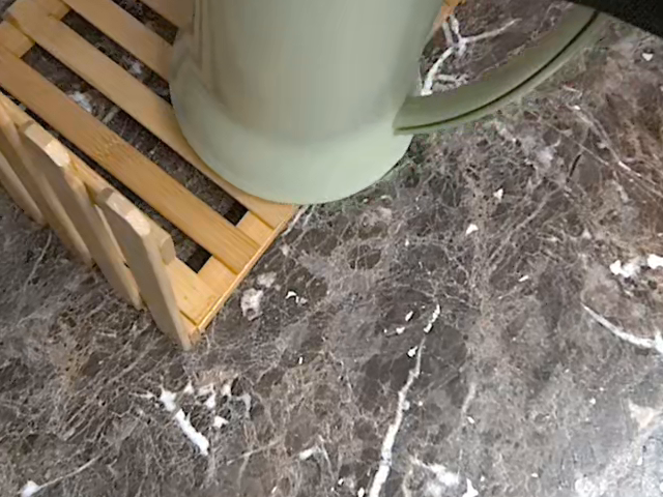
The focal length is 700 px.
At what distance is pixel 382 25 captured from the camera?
260mm

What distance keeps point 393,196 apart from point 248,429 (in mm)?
155

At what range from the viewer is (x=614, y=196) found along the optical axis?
0.439 metres

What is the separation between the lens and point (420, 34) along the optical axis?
28.3cm

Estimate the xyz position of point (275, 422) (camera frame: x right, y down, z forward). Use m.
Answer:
(-0.031, 0.087, 0.374)

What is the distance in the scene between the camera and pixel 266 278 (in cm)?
40.0

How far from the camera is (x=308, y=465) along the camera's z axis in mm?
369

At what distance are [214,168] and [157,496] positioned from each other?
164 mm

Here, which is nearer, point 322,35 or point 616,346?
point 322,35

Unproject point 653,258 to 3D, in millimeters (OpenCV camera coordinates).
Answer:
(193, 5, 427)

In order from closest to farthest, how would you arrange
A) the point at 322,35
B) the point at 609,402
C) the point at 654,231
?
the point at 322,35
the point at 609,402
the point at 654,231

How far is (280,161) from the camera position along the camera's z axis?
35.2cm

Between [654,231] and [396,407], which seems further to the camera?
[654,231]

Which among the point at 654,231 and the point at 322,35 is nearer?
the point at 322,35

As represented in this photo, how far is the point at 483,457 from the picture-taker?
379 mm

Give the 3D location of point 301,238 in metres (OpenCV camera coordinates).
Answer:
(-0.018, -0.006, 0.410)

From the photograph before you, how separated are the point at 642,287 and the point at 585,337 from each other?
0.159 ft

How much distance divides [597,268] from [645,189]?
0.207 ft

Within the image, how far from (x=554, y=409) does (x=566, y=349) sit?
33 millimetres

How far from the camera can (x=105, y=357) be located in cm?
37.6

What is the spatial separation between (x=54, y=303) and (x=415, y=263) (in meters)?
0.207

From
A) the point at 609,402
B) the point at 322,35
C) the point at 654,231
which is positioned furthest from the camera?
the point at 654,231

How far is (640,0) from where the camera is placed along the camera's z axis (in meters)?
0.204
